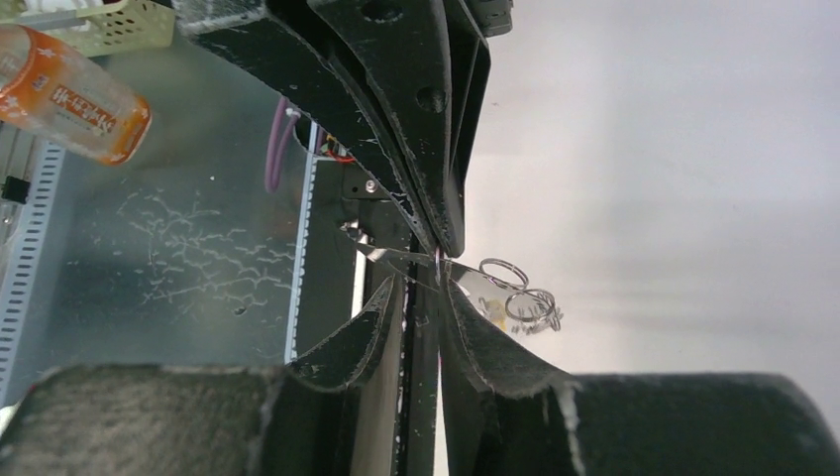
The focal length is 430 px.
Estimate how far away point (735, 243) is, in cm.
42.1
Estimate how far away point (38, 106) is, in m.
0.410
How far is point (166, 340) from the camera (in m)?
0.472
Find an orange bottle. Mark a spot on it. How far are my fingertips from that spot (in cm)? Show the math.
Where the fingertips would meet: pixel (419, 286), depth: about 14.9 cm
Orange bottle: pixel (65, 101), depth: about 43.0 cm
Ahead = object depth - fingertip depth = 43.0 - 14.9 = 28.1 cm
Right of the fingertips: about -36.2 cm
Down from the fingertips: about -15.5 cm
Total distance = sqrt(ahead^2 + right^2 + down^2) = sqrt(28.1^2 + (-36.2)^2 + (-15.5)^2) = 48.4 cm
